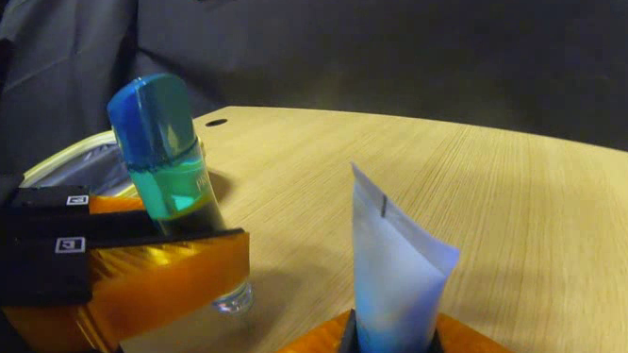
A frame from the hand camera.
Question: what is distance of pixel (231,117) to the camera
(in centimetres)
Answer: 73.2 centimetres

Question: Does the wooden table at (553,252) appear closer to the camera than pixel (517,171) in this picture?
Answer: yes

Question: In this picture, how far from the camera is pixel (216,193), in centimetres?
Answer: 38.7 centimetres

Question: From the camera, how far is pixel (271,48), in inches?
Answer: 24.3 inches

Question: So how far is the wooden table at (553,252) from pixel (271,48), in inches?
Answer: 25.9 inches

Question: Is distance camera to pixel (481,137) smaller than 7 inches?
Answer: no

